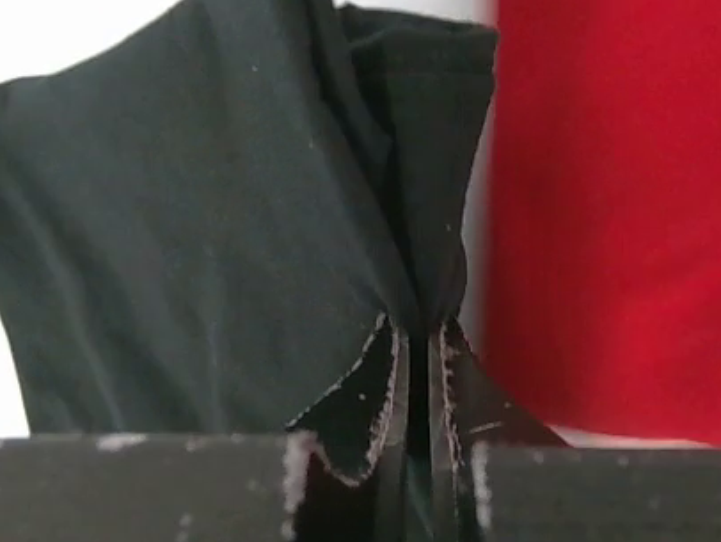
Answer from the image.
Between the spot at <356, 98> and the spot at <137, 422>, which is nearer the lens?
A: the spot at <137, 422>
B: the spot at <356, 98>
B

How much distance lies between the spot at <356, 98> and the spot at <601, 368>, point to point?
A: 26cm
B: 13cm
B

How far do you reckon the spot at <41, 15> is from the spot at <553, 221>?
A: 24cm
B: 47cm
C: 91cm
D: 176cm
A

Work out how far the spot at <553, 221> is from the camera's viewpoint.
A: 16cm
B: 23cm
B

